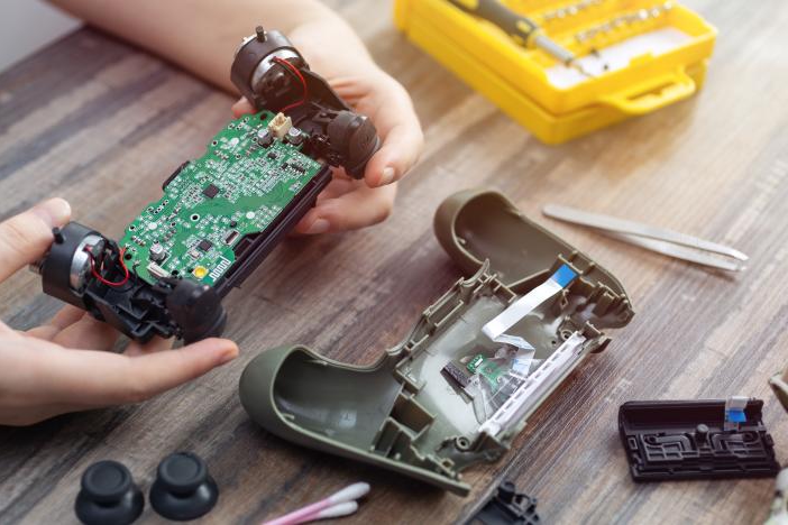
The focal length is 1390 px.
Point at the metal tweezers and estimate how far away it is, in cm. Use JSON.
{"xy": [654, 238], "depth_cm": 59.6}
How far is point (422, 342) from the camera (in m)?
0.530
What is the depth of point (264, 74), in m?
0.567
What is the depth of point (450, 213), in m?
0.575
